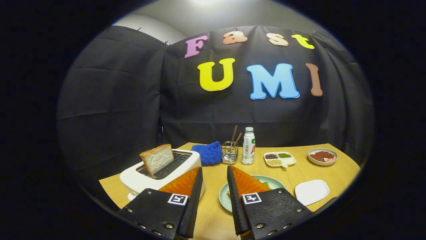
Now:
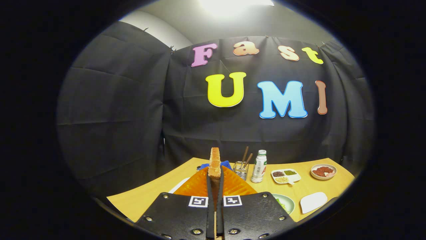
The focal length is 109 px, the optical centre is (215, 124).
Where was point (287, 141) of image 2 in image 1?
[280, 123]
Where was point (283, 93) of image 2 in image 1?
[272, 75]
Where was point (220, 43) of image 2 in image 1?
[210, 35]
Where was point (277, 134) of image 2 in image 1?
[269, 115]
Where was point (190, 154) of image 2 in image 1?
[186, 140]
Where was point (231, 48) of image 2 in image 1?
[221, 38]
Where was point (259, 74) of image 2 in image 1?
[248, 59]
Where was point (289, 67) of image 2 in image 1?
[277, 51]
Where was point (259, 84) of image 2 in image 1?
[248, 68]
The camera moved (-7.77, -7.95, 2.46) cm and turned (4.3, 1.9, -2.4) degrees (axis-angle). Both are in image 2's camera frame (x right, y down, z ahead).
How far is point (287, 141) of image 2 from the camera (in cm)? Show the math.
In image 1: (280, 123)
Lens distortion: too large to triangulate
Depth ≈ 61.2 cm
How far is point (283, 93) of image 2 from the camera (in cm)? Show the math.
In image 1: (272, 75)
Lens distortion: too large to triangulate
Depth ≈ 61.3 cm
